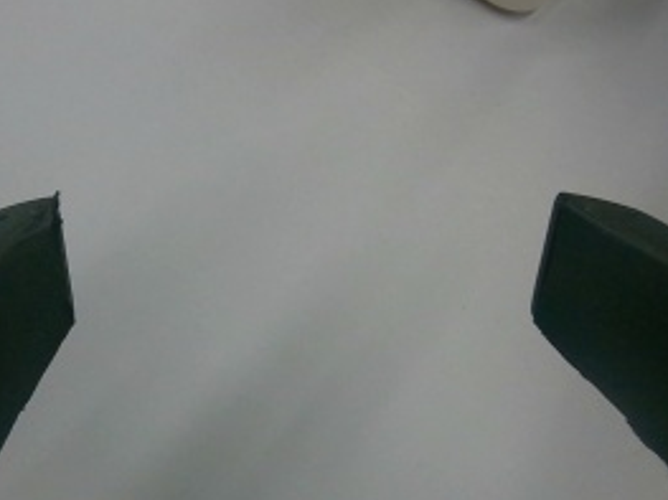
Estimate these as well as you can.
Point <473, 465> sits 0.19 m from the camera.
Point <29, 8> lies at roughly 0.25 m from the camera.
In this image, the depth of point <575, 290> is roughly 0.09 m.
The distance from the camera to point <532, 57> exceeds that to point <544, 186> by 0.05 m.
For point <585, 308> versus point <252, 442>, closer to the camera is point <585, 308>.
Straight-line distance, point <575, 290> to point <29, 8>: 0.27 m.
